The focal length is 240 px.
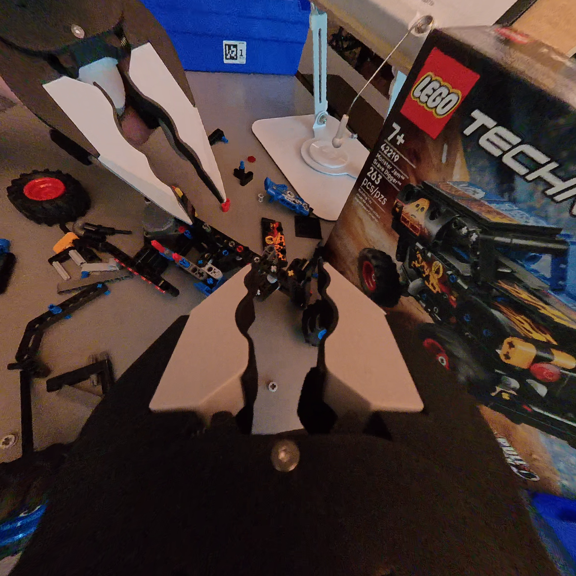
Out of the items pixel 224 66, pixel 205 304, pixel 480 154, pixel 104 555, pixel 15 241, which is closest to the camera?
pixel 104 555

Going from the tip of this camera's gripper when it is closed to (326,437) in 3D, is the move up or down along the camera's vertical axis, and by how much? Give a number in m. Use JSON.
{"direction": "down", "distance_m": 0.047}

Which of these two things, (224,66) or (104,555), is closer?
(104,555)

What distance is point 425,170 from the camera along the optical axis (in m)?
0.148

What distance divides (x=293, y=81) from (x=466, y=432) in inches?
24.10

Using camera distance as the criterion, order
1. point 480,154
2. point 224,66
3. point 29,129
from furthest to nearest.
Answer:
point 224,66 → point 29,129 → point 480,154

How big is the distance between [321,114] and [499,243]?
0.358 meters

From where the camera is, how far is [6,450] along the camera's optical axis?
15.5cm

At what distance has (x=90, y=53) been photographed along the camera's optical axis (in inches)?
5.76

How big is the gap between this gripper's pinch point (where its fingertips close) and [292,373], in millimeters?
108

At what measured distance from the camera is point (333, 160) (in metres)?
0.356

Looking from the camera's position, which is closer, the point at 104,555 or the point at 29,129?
the point at 104,555

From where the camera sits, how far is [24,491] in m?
0.113

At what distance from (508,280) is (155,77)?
0.818 feet

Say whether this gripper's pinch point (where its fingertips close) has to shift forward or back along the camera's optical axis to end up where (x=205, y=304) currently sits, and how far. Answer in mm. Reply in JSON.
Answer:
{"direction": "back", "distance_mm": 55}

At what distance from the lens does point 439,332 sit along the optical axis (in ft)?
0.617

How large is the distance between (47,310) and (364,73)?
105.55 inches

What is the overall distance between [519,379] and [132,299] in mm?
297

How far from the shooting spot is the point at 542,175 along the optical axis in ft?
0.357

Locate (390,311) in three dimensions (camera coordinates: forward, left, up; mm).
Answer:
(223, -95, -22)

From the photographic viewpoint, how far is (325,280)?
0.392ft

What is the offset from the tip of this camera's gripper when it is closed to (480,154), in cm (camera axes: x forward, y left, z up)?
(-2.9, -9.8, 5.3)

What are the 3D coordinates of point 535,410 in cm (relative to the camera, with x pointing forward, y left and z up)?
(15.3, -15.7, -7.8)

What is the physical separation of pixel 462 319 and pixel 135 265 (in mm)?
261

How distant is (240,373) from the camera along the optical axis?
70 mm

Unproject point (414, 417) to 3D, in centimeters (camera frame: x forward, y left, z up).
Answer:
(6.0, -3.2, -3.2)
